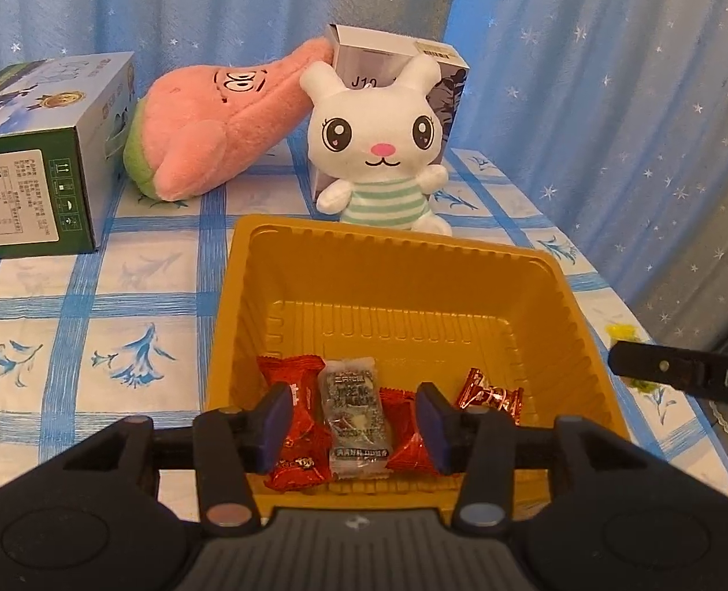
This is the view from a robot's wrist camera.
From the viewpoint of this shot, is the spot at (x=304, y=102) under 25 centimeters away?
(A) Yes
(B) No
B
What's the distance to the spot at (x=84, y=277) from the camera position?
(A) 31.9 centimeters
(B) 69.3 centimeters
A
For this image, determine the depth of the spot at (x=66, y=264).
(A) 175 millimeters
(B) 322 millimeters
B
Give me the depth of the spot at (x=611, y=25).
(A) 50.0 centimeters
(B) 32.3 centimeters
A
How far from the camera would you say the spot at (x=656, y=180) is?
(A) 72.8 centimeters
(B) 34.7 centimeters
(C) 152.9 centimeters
A
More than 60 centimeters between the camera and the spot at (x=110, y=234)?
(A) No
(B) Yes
A
